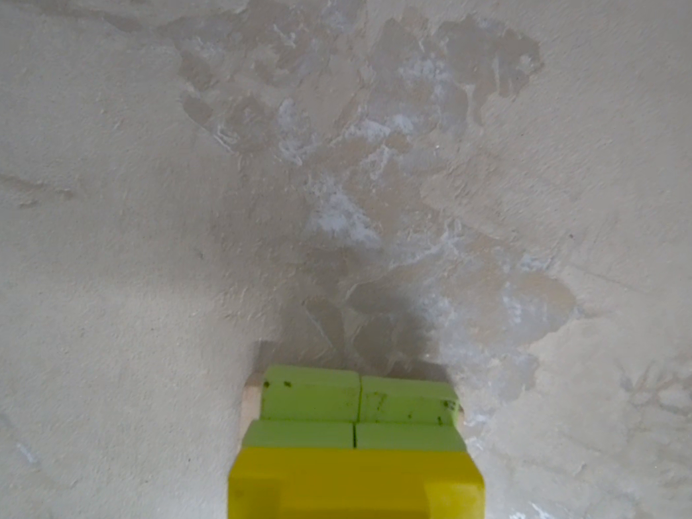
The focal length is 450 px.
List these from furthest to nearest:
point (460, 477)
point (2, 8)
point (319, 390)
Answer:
point (2, 8) > point (319, 390) > point (460, 477)

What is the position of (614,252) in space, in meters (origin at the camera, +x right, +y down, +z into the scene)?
(0.099, -0.003, 0.161)

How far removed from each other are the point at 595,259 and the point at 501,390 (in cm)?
5.7

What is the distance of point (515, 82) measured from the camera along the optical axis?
159 mm

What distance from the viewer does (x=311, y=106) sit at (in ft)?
0.52

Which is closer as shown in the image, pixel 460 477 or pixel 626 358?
pixel 460 477

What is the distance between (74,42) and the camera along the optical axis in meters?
0.16

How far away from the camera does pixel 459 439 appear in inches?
4.86

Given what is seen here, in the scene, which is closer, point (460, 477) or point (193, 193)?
point (460, 477)

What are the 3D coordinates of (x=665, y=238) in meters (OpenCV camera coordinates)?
(0.118, -0.007, 0.161)

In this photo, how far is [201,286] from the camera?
0.16 m

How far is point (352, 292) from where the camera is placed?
0.16 meters

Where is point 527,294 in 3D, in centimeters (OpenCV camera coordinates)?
(6.7, 1.2, 16.2)

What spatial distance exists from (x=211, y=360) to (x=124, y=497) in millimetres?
57

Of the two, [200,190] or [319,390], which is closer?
[319,390]

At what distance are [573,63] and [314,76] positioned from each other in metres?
0.09

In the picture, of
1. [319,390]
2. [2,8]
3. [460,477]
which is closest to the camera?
[460,477]

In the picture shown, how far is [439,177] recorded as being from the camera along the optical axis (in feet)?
0.53

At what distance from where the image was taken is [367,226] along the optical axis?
161mm

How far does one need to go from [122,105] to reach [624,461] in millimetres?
220

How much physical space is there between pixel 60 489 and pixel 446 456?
0.14 m

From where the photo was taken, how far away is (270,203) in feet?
0.53

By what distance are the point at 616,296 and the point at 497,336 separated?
0.153ft
